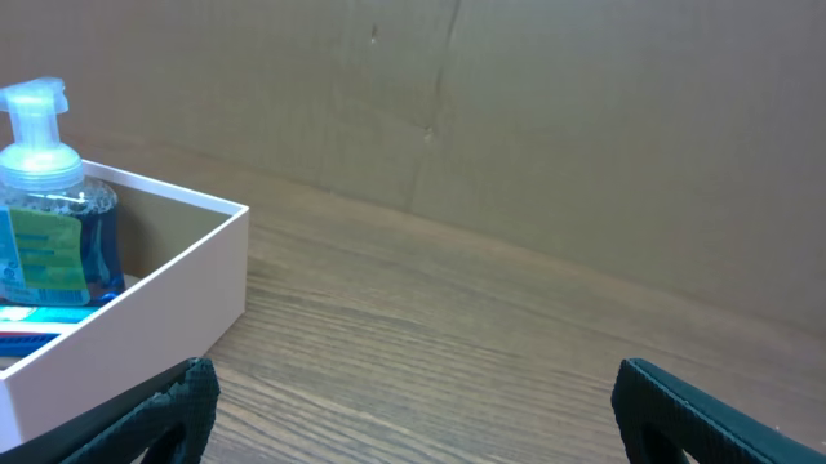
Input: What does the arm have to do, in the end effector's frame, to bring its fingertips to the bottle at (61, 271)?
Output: 24.8 cm to the left, 7.8 cm down, 18.2 cm forward
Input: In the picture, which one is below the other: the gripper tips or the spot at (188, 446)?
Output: the spot at (188, 446)
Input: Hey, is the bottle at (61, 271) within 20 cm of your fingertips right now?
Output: no
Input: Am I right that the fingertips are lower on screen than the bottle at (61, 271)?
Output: yes
